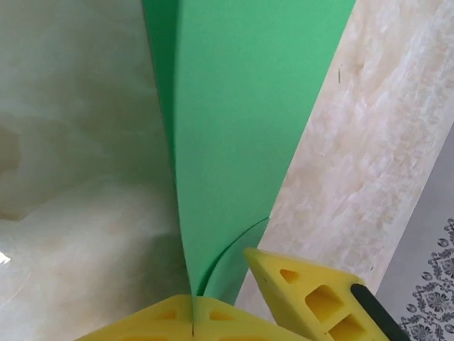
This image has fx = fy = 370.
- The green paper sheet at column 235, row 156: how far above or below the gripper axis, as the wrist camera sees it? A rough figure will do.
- up by 3 centimetres
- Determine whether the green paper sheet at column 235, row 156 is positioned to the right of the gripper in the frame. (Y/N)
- Y
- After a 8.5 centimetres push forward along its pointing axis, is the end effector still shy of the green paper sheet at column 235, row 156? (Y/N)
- N
